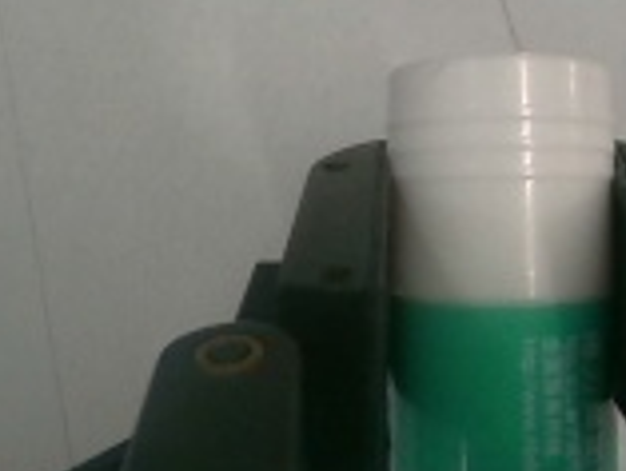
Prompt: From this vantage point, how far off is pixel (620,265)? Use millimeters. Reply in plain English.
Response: The distance from the camera to pixel (620,265) is 90 millimeters.

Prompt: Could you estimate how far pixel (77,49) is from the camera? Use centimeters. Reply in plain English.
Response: The camera is separated from pixel (77,49) by 16 centimeters.

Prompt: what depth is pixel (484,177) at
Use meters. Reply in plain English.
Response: Seen from the camera, pixel (484,177) lies at a depth of 0.09 meters.

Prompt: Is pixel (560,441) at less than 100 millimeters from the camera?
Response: Yes.

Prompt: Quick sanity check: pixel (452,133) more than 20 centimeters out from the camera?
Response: No.

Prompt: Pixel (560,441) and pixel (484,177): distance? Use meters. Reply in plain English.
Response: Between pixel (560,441) and pixel (484,177), the distance is 0.03 meters.

